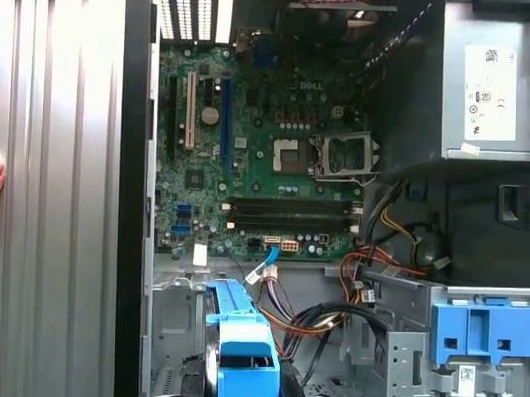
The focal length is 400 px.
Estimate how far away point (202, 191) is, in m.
0.46
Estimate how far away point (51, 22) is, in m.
0.47
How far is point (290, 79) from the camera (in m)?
0.46
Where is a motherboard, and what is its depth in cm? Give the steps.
Pixel: (267, 151)
Opposite edges: (263, 254), (271, 55)
Size in the image = √((271 − 263)² + (254 − 55)²) = 199 px
Actual size ≈ 23.0 cm
Depth = focal length × actual size ÷ size in the image = 400 × 23.0 ÷ 199 = 46.2 cm
